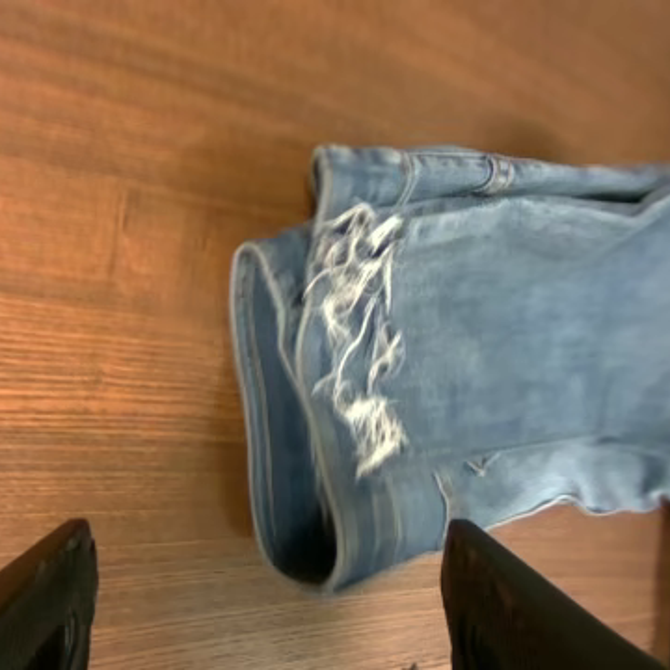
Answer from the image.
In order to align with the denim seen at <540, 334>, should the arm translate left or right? right
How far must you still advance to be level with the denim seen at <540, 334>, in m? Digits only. 0.22
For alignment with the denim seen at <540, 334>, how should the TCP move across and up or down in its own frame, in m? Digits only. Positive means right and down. 0.14, 0.07
